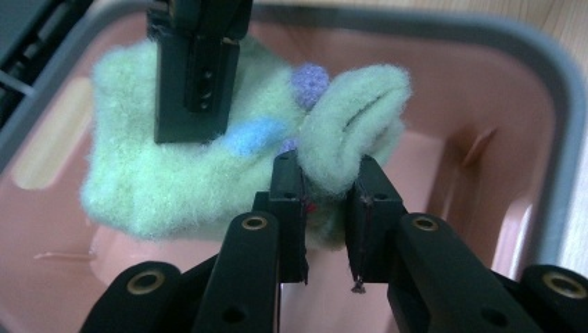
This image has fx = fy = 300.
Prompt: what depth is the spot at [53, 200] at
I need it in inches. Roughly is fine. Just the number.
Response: 8

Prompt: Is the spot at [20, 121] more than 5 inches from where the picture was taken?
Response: Yes.

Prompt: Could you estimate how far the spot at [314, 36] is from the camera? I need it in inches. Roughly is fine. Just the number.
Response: 6

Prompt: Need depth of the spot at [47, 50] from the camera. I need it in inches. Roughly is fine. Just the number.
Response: 62

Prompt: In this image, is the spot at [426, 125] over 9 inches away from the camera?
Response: No.

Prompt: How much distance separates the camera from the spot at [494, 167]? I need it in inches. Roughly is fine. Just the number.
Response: 6

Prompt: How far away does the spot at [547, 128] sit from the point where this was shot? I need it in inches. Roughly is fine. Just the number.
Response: 4

